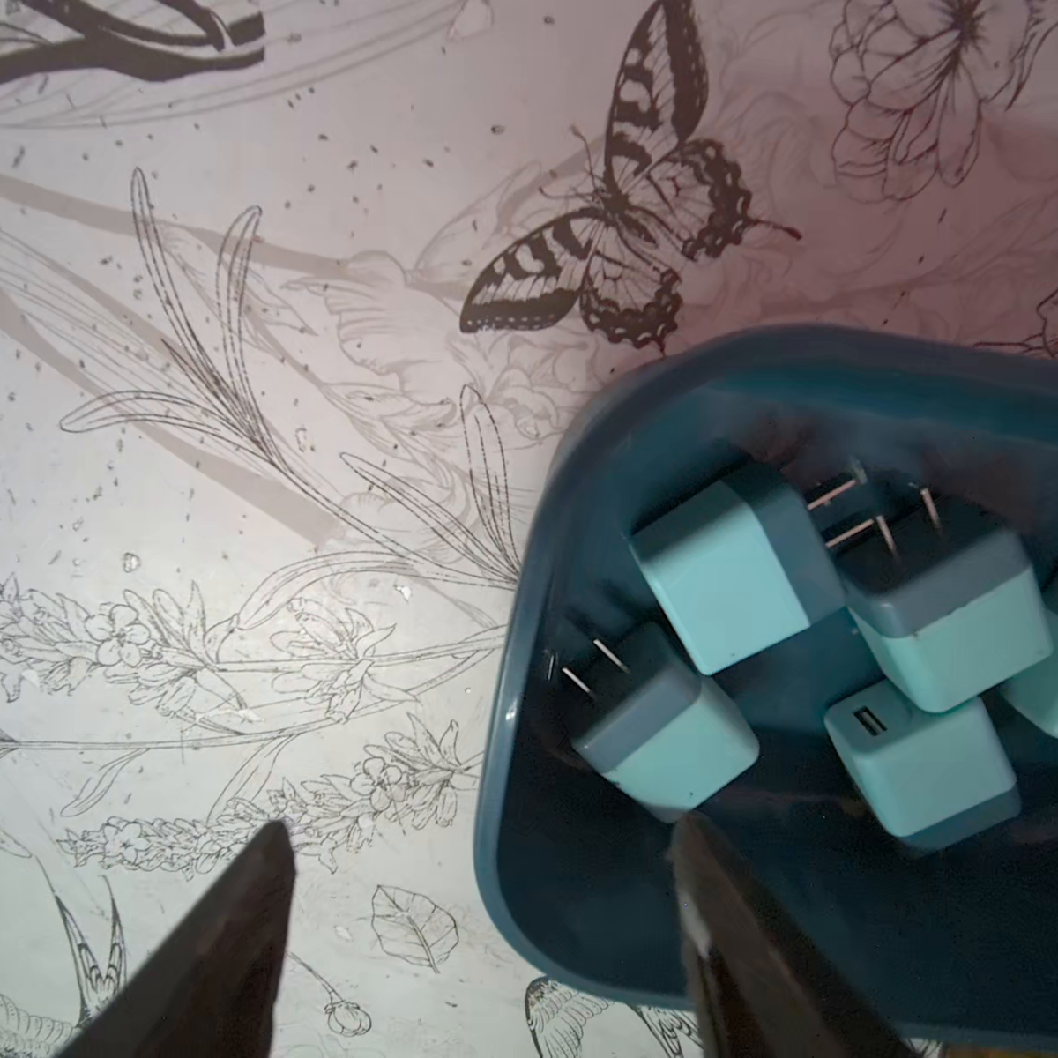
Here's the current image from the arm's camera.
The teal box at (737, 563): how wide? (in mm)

Around 44 millimetres, I'd say.

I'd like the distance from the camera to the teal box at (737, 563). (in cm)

The teal box at (737, 563) sits about 16.0 centimetres away.

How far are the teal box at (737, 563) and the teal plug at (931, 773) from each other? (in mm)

That's roughly 101 millimetres.

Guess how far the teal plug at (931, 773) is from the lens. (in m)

0.187 metres or so.

